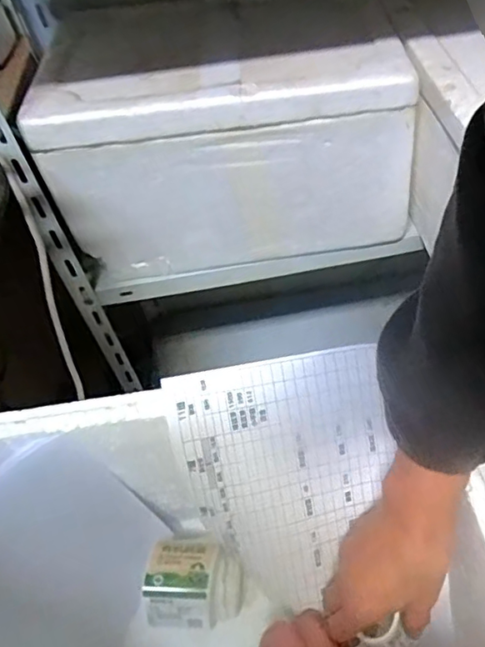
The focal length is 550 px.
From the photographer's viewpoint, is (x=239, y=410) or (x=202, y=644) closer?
(x=239, y=410)

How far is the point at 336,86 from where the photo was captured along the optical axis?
1.931 feet

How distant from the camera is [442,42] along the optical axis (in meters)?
0.630

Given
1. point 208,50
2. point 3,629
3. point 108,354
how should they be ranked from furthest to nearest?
1. point 108,354
2. point 208,50
3. point 3,629

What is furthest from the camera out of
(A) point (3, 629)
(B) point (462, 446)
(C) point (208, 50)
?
(C) point (208, 50)

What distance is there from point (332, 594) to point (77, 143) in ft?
1.685

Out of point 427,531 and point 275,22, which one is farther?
point 275,22

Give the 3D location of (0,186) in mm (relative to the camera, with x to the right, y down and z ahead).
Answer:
(-218, -130, 555)

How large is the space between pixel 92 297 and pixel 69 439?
1.205 ft

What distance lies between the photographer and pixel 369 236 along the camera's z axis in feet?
2.435

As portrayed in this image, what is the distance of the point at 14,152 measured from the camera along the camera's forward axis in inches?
24.24

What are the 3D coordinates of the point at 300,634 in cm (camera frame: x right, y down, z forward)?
(4.9, 23.7, 43.5)

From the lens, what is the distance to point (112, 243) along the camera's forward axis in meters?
0.744

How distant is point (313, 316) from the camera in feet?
3.941

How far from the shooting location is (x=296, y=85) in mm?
590

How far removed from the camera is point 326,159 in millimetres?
651

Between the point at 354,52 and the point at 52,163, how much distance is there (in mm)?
364

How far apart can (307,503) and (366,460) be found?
0.059m

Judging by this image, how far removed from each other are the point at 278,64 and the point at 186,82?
107mm

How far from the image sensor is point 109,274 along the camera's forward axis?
2.553ft

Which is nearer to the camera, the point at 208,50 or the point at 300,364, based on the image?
the point at 300,364

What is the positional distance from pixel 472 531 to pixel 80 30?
2.558 feet

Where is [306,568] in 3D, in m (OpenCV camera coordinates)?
(0.057, 0.203, 0.470)
